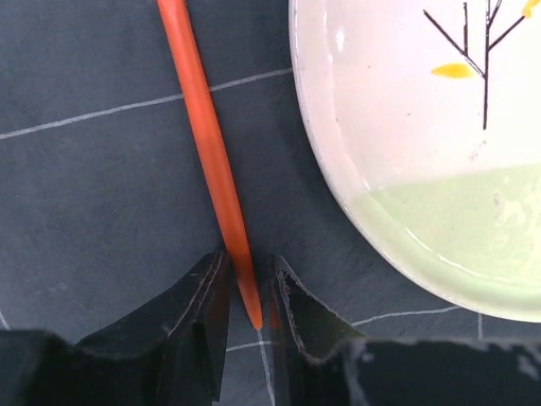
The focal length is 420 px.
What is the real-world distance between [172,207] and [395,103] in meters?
0.08

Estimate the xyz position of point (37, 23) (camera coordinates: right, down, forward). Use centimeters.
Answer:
(-6.8, -5.2, 11.9)

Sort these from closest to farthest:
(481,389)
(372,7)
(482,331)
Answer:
(481,389)
(372,7)
(482,331)

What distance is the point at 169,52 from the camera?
0.412 ft

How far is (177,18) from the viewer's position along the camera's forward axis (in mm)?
120

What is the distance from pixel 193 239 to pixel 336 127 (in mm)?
61

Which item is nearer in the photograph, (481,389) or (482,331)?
(481,389)

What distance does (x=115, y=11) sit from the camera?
0.12 meters

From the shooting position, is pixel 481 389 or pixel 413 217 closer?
pixel 481 389

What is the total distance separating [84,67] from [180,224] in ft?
0.19

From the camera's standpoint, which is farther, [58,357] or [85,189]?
[85,189]

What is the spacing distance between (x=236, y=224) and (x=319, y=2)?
0.07 meters

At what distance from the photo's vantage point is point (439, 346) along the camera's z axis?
33mm

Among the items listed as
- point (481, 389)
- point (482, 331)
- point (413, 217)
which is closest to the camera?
point (481, 389)

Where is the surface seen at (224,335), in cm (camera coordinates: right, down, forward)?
(-1.5, 4.3, 13.4)

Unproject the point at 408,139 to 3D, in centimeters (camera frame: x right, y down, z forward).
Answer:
(4.4, -2.0, 13.5)

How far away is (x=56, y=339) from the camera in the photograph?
0.04m

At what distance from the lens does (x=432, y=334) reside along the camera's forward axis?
0.541 ft

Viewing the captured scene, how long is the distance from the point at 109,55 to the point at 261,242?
3.03 inches

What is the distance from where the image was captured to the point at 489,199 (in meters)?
0.14

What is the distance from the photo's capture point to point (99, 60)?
12.4cm

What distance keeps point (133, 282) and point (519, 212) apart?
5.45 inches

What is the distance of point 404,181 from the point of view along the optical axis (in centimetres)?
13.9
